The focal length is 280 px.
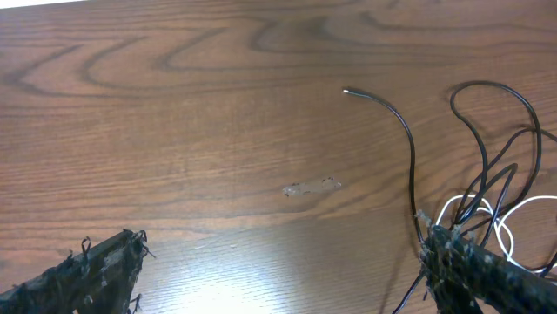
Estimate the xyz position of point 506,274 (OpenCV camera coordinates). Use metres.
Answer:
(0.049, 0.025, 0.060)

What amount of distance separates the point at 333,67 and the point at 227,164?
0.677 feet

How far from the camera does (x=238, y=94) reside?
401 mm

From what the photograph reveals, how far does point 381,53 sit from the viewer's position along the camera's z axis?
415 mm

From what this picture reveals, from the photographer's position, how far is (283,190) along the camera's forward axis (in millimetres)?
393

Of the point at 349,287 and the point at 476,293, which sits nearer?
the point at 476,293

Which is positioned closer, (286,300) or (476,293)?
(476,293)

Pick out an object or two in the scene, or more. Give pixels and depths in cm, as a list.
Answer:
- small pale scuff [311, 185]: 39.5 cm

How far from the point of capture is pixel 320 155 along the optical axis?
0.399m

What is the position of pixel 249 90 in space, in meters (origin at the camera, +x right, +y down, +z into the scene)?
(-0.038, -0.093, 0.402)

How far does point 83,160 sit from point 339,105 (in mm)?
365

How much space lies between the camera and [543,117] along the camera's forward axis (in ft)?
1.370

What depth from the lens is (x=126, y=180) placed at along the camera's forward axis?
384 millimetres

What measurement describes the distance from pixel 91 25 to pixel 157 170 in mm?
228

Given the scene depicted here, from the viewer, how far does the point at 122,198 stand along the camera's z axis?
38.2 centimetres

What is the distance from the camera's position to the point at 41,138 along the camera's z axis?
15.10 inches

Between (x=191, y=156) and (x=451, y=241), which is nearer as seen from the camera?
(x=451, y=241)

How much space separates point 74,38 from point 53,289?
452 mm
